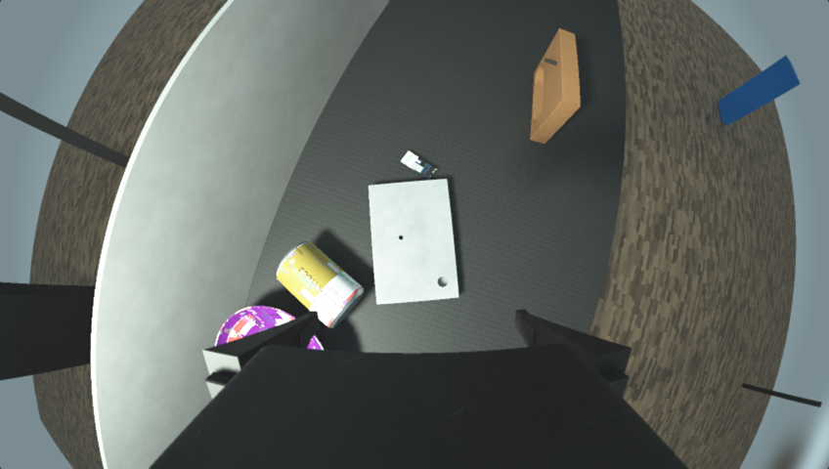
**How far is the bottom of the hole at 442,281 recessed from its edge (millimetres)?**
12 mm

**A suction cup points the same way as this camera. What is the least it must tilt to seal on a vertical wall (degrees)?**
83°

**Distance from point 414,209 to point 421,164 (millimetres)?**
76 mm

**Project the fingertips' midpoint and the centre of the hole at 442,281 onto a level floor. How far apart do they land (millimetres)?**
40 mm

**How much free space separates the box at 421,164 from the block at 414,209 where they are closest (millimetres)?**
5 mm

